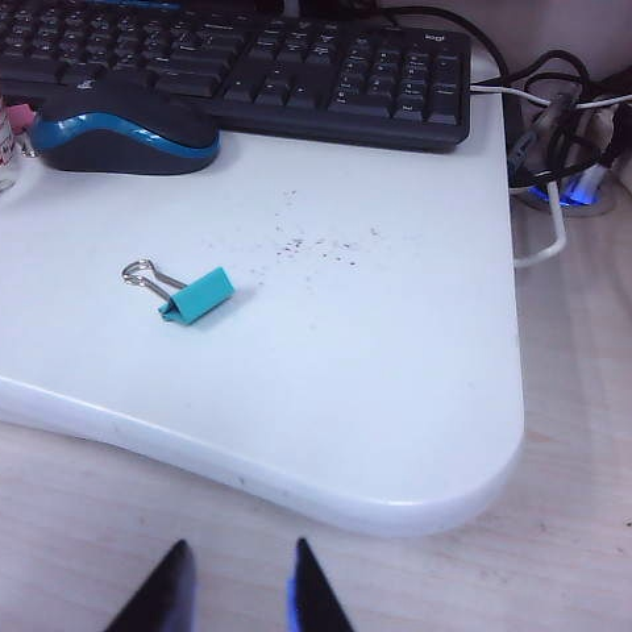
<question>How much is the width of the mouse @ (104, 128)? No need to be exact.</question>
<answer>about 4 cm</answer>
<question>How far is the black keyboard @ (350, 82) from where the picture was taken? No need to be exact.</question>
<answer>about 37 cm</answer>
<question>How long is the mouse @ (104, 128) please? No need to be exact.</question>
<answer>about 9 cm</answer>
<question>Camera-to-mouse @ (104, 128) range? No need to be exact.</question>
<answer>about 30 cm</answer>
